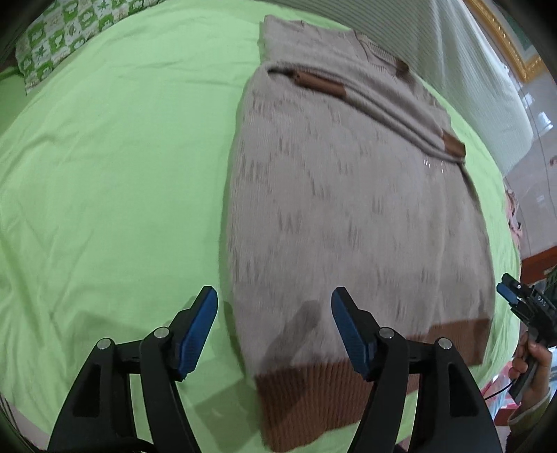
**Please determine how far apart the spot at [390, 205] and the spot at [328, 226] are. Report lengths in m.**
~0.090 m

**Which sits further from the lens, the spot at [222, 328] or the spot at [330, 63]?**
the spot at [330, 63]

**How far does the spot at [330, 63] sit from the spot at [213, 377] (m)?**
~0.374 m

